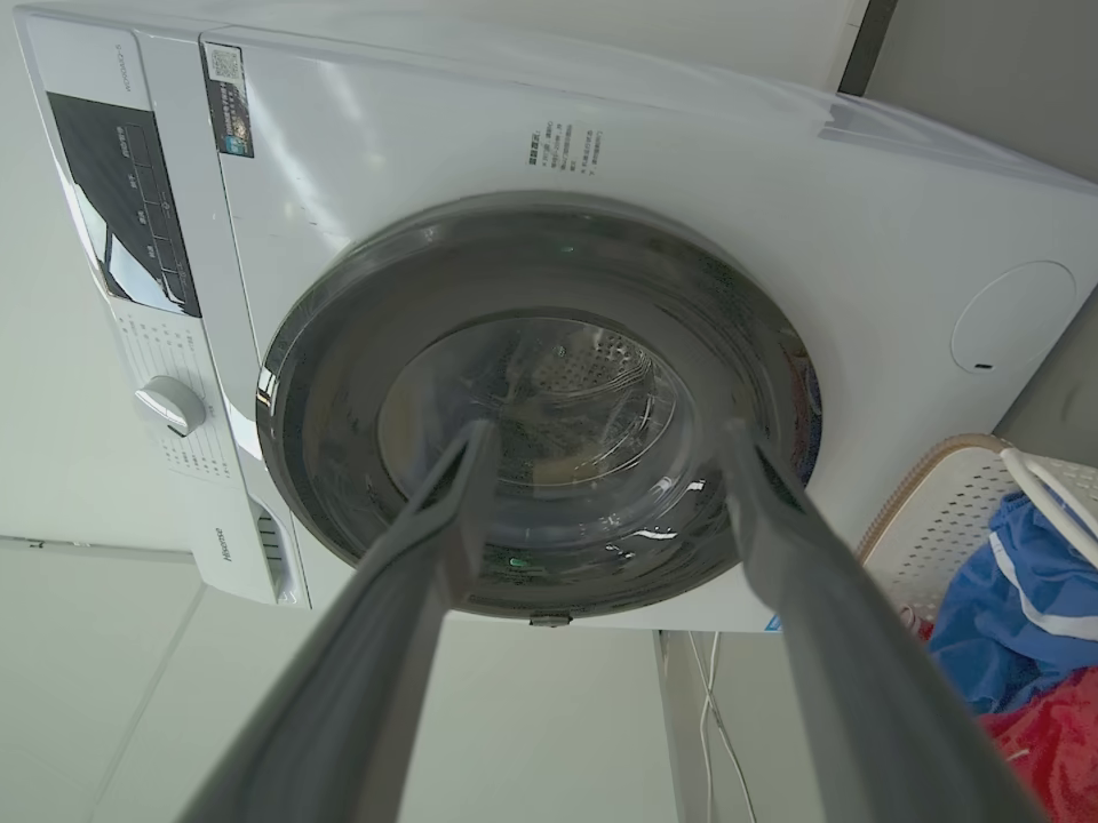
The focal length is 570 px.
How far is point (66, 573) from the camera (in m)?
1.320
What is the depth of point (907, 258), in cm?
44.5
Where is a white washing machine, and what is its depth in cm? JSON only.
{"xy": [440, 224], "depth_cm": 36.3}
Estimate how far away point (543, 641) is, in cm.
145.4
